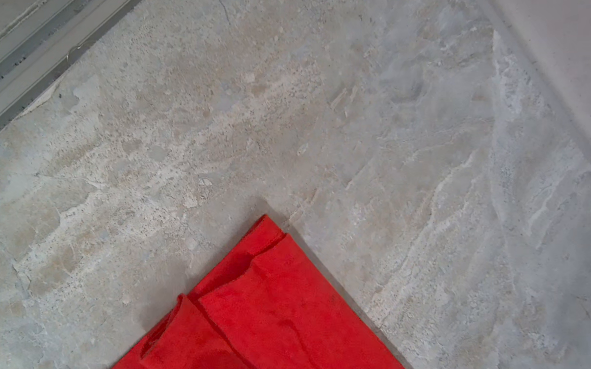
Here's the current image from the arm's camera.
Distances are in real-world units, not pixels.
What's the distance between point column 273, row 277 and point column 448, row 185? Tell me briefly. Answer: Looks like 6.4 in.
How far does point column 56, row 262 sit from point column 508, row 207? Tell me briefly. Answer: Just about 13.4 in.
In this picture, how far from the camera is point column 56, row 262? Tell me briefly. Answer: Point column 56, row 262 sits about 6.3 in away.
If I'm looking through this camera, how far away is point column 402, row 286? Tell me briefly. Answer: 10.3 in, roughly.
Point column 385, row 365 or point column 508, row 207, which one's closer? Tell me briefly. Answer: Point column 385, row 365, by the look of it.
For this image, determine the depth of point column 447, row 158. Tell me briefly. Answer: Looks like 11.5 in.
How far are point column 447, row 158 and point column 402, row 286 from each other? Tell me briefly. Answer: Close to 4.0 in.
